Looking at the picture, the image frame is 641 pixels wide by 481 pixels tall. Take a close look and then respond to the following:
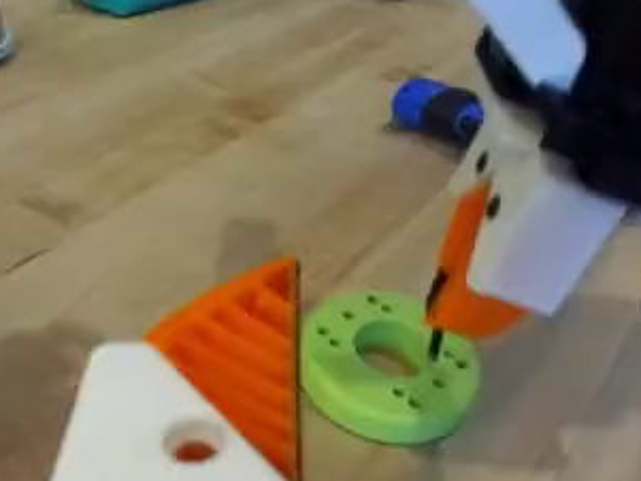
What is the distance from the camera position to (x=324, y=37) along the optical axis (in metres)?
0.713

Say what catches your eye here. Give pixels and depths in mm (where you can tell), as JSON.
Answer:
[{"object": "screw", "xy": [435, 292]}, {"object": "disc", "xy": [392, 365], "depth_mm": 393}]

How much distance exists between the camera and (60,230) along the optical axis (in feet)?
1.431

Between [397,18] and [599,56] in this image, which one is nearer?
[599,56]

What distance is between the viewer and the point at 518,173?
10.08 inches

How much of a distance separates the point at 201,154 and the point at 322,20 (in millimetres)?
281

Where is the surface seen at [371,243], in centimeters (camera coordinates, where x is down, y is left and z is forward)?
(0.2, -3.1, 47.3)

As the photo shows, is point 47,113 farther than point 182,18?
No

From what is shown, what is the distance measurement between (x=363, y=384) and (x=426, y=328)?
2.19 inches

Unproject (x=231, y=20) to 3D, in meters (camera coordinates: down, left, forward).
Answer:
(-0.202, 0.082, 0.710)

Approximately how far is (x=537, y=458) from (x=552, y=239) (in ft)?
0.490

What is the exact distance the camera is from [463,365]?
379 mm

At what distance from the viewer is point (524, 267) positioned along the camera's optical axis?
0.864 ft

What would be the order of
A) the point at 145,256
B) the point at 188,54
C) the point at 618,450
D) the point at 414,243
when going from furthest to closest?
the point at 188,54
the point at 414,243
the point at 145,256
the point at 618,450

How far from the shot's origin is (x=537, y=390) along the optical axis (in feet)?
1.303

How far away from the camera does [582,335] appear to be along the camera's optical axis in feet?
1.438

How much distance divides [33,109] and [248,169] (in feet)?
0.520

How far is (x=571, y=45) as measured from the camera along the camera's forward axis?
23.6cm
